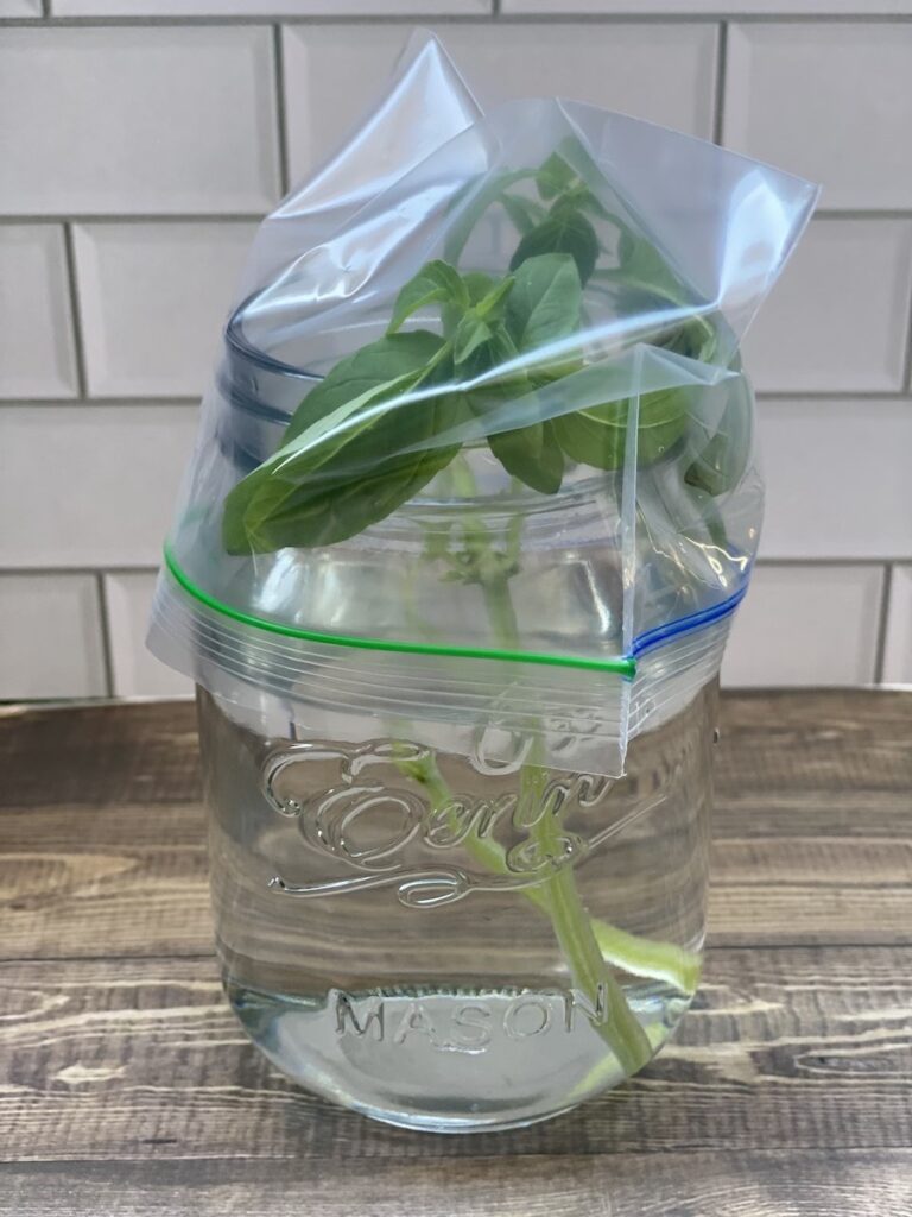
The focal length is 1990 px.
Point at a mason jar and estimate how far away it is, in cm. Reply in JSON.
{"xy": [454, 910], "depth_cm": 43.8}
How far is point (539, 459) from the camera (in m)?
0.390
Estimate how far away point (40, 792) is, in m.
0.575
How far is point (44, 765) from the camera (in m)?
0.590
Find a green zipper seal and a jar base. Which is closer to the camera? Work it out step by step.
Green zipper seal: at (398, 648), depth: about 38.8 cm
Jar base: at (448, 1051), depth: about 43.8 cm
Comparison: 38.8 < 43.8
Answer: green zipper seal
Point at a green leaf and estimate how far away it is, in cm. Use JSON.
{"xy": [347, 452], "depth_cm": 38.0}
